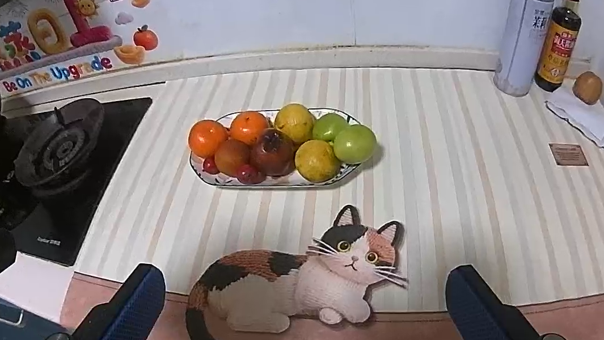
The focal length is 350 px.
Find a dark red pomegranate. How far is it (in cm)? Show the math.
Position in the image: (272, 152)
Endpoints: (257, 139), (292, 168)
Size in the image = √((292 − 257)² + (168 − 139)²) = 45 px
Actual size ≈ 6.6 cm
Distance from the camera = focal length × actual size / size in the image = 350 × 6.6 / 45 = 51.3 cm
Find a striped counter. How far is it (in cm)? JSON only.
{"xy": [476, 180], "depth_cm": 47.8}
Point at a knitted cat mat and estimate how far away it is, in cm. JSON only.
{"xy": [300, 282], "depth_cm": 41.9}
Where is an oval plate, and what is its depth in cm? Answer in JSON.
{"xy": [335, 180], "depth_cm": 48.4}
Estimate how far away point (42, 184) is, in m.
0.572
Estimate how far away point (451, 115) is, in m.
0.569
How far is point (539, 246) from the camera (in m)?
0.394
